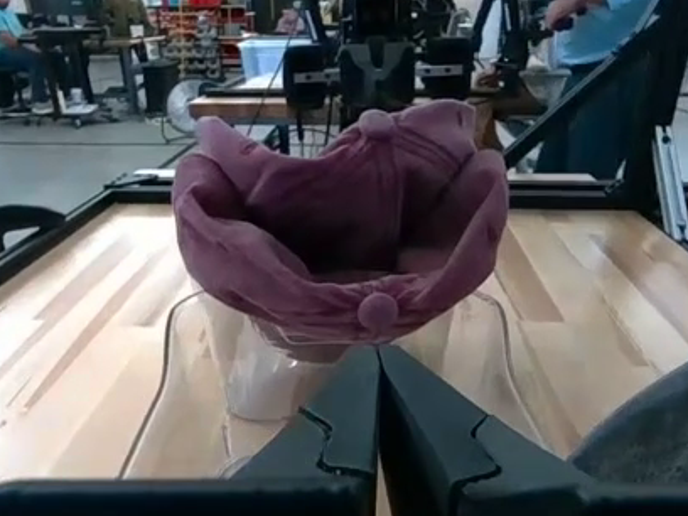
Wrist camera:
In the comparison between the seated person at (x=5, y=37) and point (x=429, y=494), the closer to the camera is point (x=429, y=494).
When point (x=107, y=226) and point (x=373, y=127) are compared by distance to the camera, the closer is point (x=373, y=127).
Point (x=515, y=171) lies at roughly 90 cm from the camera.
